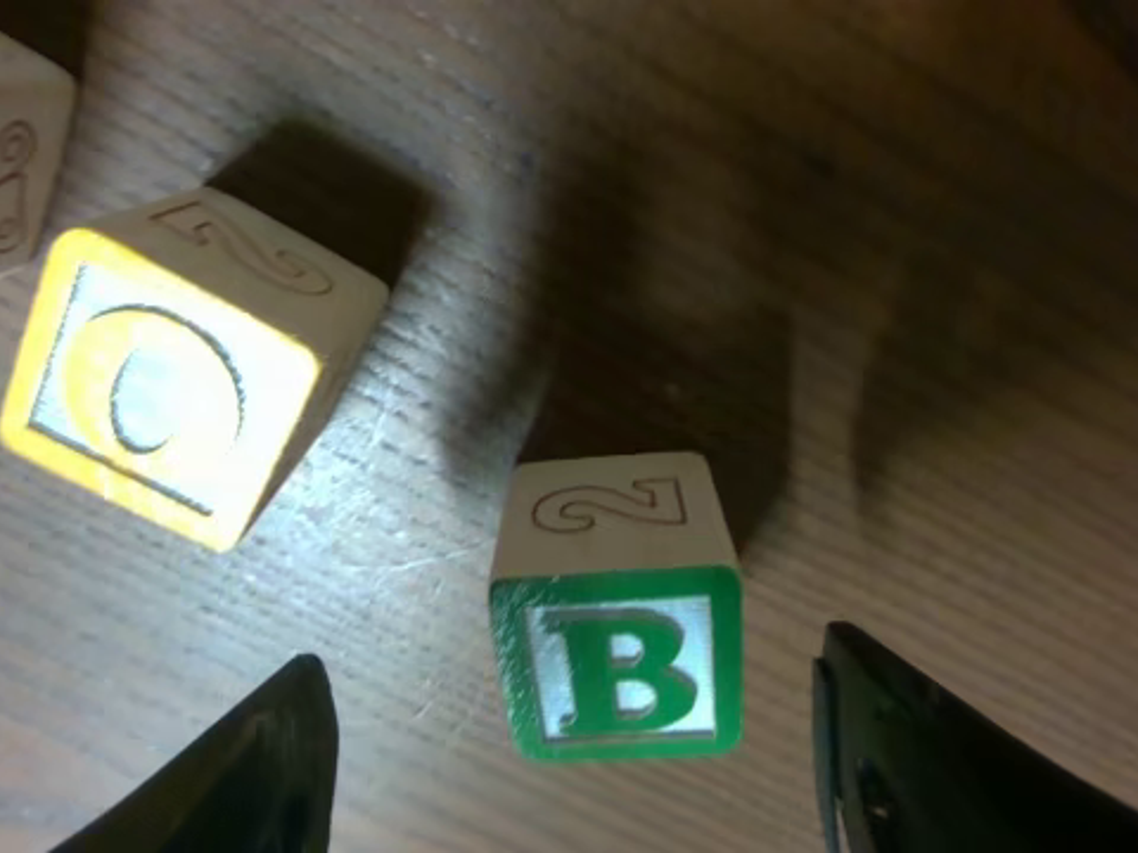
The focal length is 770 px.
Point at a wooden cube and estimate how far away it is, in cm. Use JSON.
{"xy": [205, 318], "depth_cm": 7.9}
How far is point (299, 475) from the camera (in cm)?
12.0
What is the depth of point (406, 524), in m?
0.123
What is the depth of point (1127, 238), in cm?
10.0
